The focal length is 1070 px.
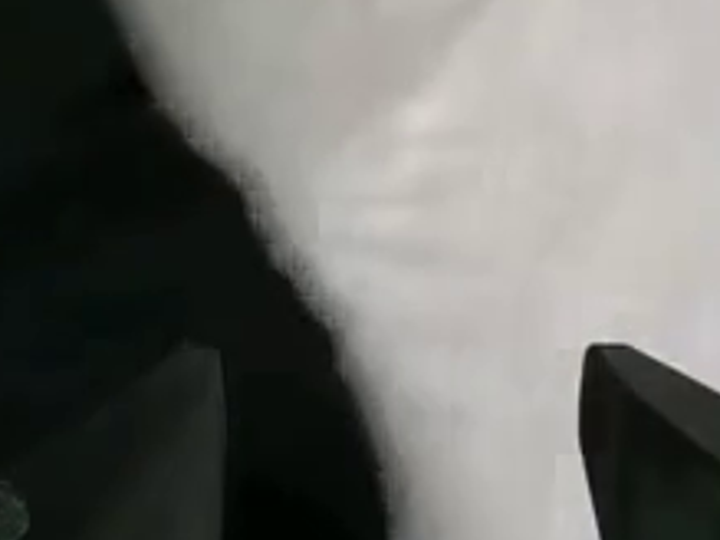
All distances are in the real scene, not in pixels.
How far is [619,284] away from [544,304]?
1.3 centimetres

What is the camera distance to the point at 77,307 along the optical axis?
177 mm

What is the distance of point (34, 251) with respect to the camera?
180 mm

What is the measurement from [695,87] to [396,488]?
9.0cm

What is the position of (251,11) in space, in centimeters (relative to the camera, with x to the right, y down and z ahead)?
(-2.2, -5.1, 20.6)

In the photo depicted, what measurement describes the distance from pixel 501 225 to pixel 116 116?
72 mm

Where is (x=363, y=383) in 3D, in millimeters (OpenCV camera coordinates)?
(0, 18, 172)

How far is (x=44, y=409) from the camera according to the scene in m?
0.17

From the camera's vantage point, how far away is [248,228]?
0.18 metres

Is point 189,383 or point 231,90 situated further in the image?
point 231,90

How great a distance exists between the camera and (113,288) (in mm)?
178

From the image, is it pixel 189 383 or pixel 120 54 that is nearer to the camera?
pixel 189 383

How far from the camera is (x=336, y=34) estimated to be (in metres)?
0.20

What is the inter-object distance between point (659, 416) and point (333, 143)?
4.44 inches

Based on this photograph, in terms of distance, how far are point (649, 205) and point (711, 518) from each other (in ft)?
0.36

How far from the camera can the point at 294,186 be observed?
18.8 cm

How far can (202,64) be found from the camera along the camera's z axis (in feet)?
0.66

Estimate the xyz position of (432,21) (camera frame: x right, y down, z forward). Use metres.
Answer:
(0.013, -0.048, 0.203)

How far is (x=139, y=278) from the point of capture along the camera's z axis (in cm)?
17.9

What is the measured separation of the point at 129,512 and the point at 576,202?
0.424 feet
